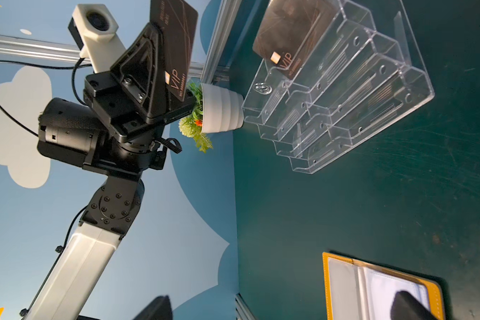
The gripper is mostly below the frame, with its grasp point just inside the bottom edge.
Please check if the fingers are aligned to the dark credit card at x=300, y=12 within 4.6 centimeters.
a. Yes
b. No
b. No
So is the black card at x=172, y=14 left of the fingers, or right of them?
a. right
b. left
b. left
Distance from the jaw tips to the dark credit card at x=300, y=12 along the approach axis?
a. 18 centimeters
b. 37 centimeters
c. 26 centimeters
d. 13 centimeters
a. 18 centimeters
